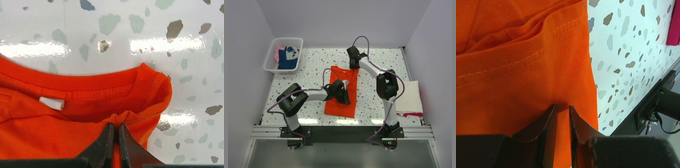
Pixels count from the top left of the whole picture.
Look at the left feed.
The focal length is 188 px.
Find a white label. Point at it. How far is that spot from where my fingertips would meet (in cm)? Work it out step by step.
Where the fingertips would meet: at (116, 128), depth ≈ 14.9 cm
White label: at (51, 103), depth ≈ 20.5 cm
Forward = object depth − fingertip depth = 20.5 − 14.9 = 5.6 cm
Right of the fingertips ≈ -7.1 cm
Down from the fingertips ≈ -2.0 cm
Straight-line distance = √(forward² + right² + down²) = √(5.6² + (-7.1)² + (-2.0)²) = 9.3 cm
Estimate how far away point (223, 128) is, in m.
0.222
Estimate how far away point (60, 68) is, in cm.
20.1
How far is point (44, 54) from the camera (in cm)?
19.7
